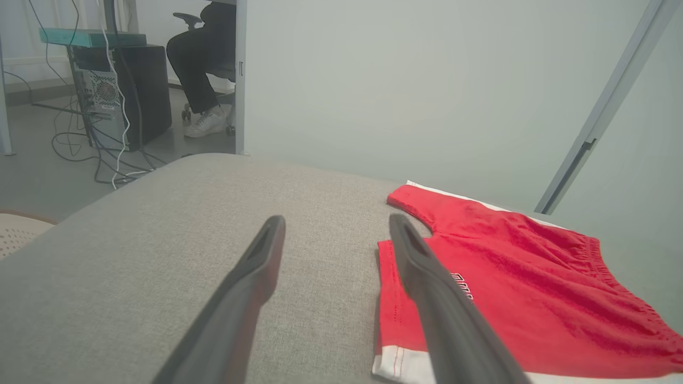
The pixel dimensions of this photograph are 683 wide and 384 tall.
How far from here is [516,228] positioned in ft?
1.178

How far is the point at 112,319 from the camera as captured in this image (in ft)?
0.642

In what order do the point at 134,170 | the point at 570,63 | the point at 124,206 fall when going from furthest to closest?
the point at 134,170 > the point at 570,63 > the point at 124,206

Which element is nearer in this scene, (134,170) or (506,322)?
(506,322)

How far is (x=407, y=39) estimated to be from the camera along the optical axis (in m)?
0.634

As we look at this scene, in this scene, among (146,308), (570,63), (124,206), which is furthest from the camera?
(570,63)

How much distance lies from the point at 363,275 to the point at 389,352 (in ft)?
0.282

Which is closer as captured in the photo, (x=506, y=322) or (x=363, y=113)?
(x=506, y=322)

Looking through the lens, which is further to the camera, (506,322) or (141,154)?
(141,154)

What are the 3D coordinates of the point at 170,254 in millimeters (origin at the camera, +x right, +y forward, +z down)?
(-166, 257, 67)

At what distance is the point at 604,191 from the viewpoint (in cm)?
75.0

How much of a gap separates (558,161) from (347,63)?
65.5cm

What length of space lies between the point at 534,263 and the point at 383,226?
18.2cm

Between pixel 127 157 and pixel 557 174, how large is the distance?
164.7cm

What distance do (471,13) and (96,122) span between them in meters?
1.411

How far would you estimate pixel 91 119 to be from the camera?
1067mm

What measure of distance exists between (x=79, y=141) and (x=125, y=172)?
1.463 feet

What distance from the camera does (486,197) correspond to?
800 millimetres

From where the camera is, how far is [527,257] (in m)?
0.311

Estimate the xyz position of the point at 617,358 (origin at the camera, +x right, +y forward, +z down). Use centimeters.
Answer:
(24.7, 21.5, 15.3)

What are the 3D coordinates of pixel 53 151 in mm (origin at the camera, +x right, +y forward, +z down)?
(-1291, 1131, -159)

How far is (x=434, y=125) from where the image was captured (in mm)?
725

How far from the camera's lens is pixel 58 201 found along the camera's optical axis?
33.80 inches
